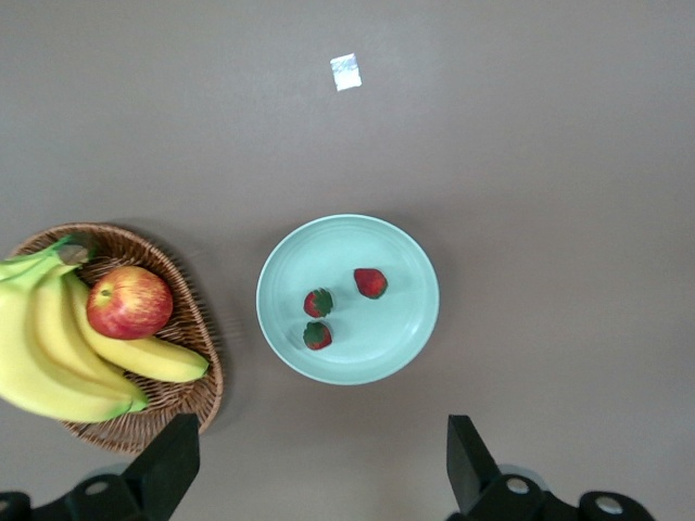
Question: Let's figure out how wide the small tag at (x=346, y=73) is.
Answer: 2.7 centimetres

Question: Distance between the small tag at (x=346, y=73) and the brown wicker basket at (x=164, y=261) please
Answer: 26.2 centimetres

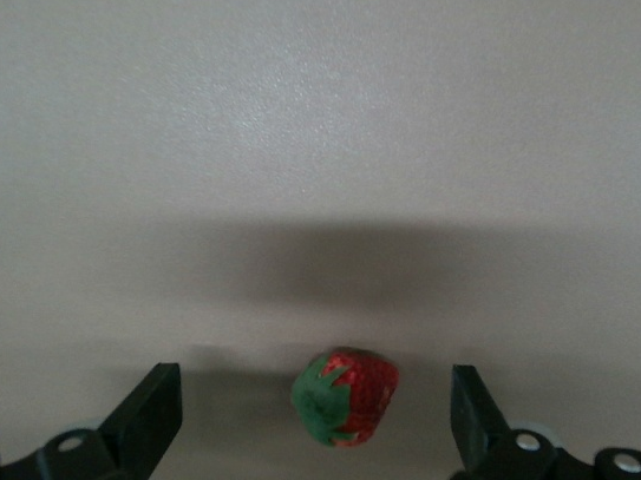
Question: Let's figure out how wide the berry at (x=345, y=398) is.
Answer: 3.0 centimetres

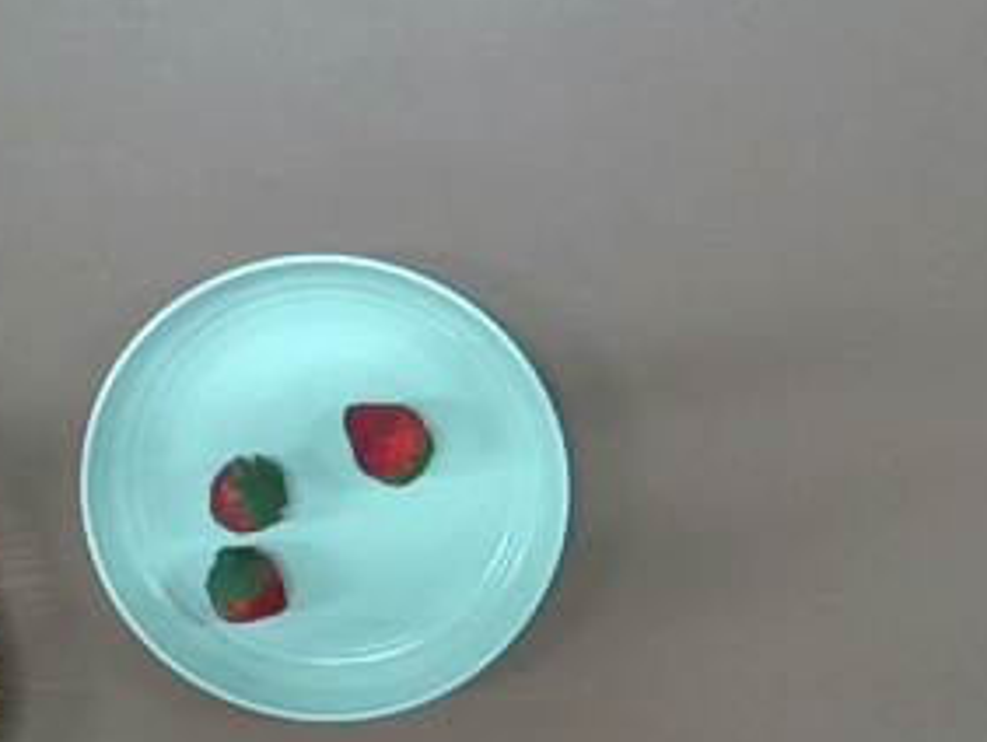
Question: Let's figure out how wide the plate at (x=208, y=369) is.
Answer: 19.9 centimetres

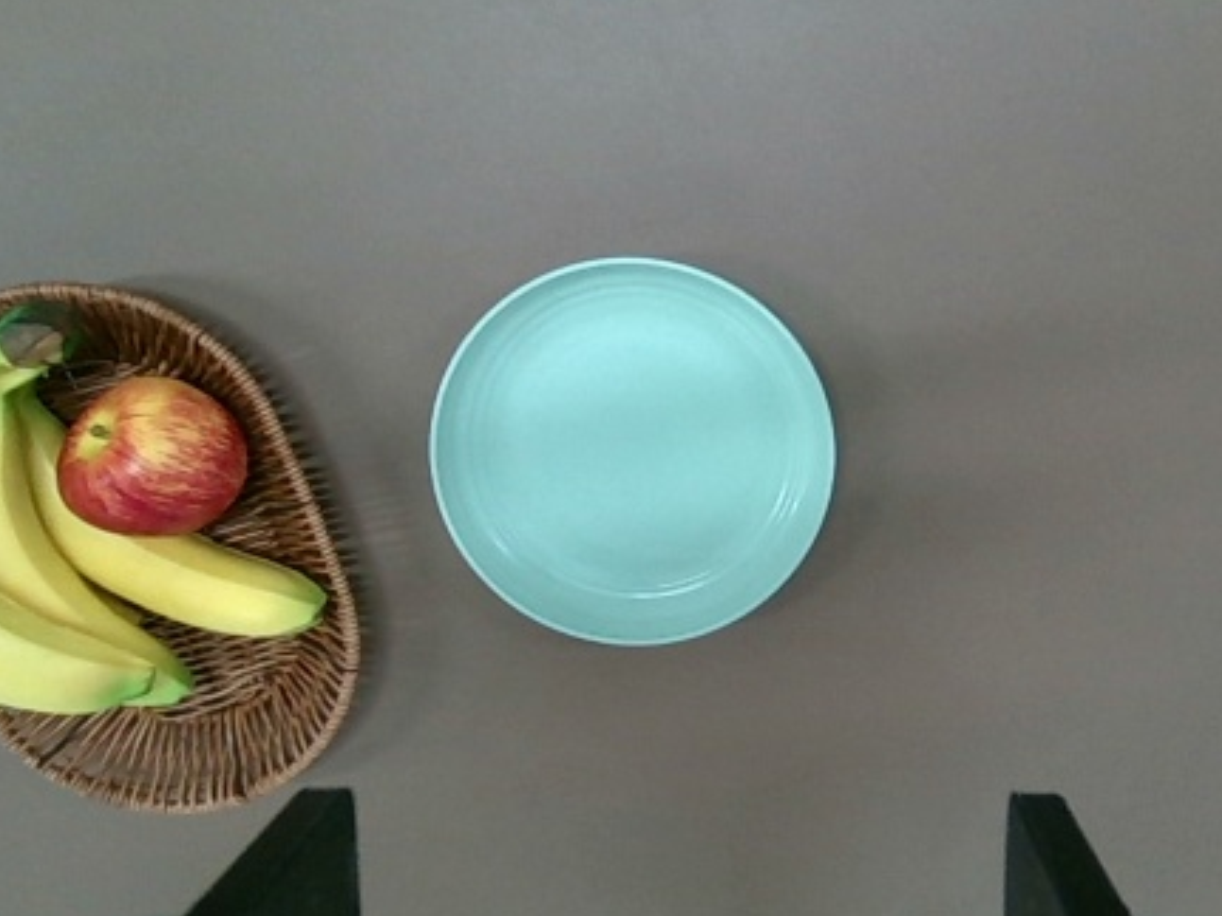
Question: Let's figure out how wide the empty plate at (x=633, y=449) is.
Answer: 19.9 centimetres

